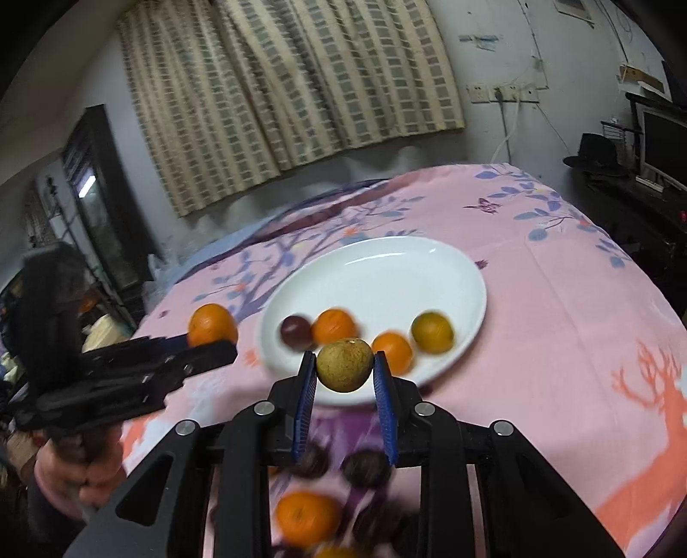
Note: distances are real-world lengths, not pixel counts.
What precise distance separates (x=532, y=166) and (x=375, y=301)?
1115 mm

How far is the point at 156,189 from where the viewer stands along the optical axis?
1.185 m

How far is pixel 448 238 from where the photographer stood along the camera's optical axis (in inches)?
14.92

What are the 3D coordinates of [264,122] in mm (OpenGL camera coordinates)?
(-313, 661, -837)

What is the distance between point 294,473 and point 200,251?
26.10 inches

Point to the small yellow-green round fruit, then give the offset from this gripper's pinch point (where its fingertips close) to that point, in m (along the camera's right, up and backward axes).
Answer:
(345, 364), offset (-0.001, 0.006, 0.018)

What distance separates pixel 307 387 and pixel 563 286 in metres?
0.290

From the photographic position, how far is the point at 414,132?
0.781 meters

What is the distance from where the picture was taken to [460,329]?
0.231 metres

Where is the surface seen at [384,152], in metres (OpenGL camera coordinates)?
(0.164, 0.581, -0.983)

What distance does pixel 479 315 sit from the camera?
0.688 feet

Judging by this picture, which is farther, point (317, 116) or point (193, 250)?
point (193, 250)

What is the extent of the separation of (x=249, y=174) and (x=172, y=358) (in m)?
1.064

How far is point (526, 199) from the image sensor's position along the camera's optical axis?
1.260ft

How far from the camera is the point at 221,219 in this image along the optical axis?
1.260m

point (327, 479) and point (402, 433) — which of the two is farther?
point (327, 479)

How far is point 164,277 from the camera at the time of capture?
1155 mm

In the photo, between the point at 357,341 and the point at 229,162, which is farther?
the point at 229,162
